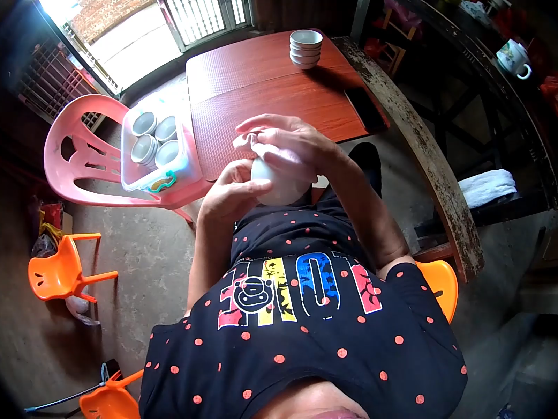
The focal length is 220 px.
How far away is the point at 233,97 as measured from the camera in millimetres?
607

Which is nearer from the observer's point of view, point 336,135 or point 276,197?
point 276,197

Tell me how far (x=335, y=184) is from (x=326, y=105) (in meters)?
0.39

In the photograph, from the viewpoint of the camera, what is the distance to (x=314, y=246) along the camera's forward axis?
0.35 m

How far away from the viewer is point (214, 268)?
1.124ft

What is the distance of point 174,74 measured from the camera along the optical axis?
139.9 cm

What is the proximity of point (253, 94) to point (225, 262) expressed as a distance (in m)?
0.52

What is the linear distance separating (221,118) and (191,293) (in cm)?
49.5

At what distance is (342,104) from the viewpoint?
1.923 ft

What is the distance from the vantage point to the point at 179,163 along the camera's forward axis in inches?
20.73

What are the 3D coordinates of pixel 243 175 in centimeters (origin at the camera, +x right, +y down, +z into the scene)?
(-4.8, -4.8, 29.2)

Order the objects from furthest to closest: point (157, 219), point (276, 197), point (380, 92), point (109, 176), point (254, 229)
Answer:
point (157, 219)
point (380, 92)
point (109, 176)
point (254, 229)
point (276, 197)

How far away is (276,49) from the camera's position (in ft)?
2.17

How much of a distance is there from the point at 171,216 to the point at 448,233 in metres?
1.32

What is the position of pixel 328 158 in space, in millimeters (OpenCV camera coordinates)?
(66, -68, 275)

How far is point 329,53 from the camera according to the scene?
62.1 cm

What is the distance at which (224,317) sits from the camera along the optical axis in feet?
0.72

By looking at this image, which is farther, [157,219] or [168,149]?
[157,219]

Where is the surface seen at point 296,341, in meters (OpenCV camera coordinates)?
(0.017, 0.134, 0.188)

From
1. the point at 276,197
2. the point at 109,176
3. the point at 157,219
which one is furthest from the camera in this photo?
the point at 157,219

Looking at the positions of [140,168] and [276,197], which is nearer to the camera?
[276,197]

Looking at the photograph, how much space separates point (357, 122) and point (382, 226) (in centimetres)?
39.7

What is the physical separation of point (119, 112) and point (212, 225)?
0.67 meters
